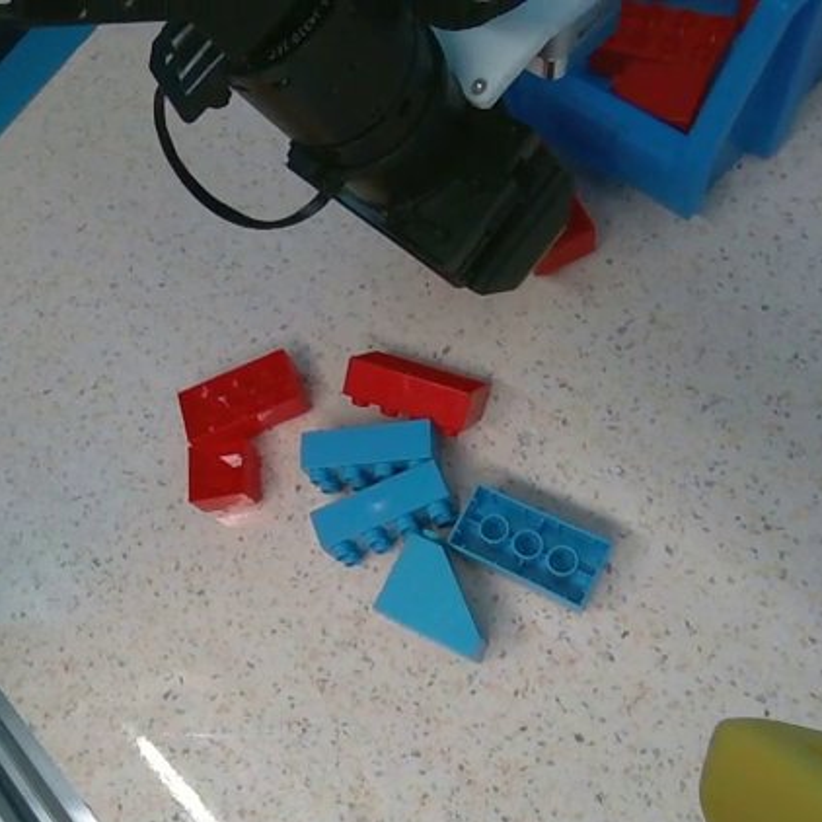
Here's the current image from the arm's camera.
> Which direction, left or right as seen in the image, should the light blue brick seen at (x=532, y=546) be nudged to get it farther from the red lego seen at (x=408, y=388)?
right
> Suppose the light blue brick seen at (x=532, y=546) and the red lego seen at (x=408, y=388) trade spots. Would the light blue brick seen at (x=532, y=546) then be the one farther right in the image?
no
> Pushed sideways the short way to the frame's border, which border does the blue bin seen at (x=797, y=39) hit, right or left?
right
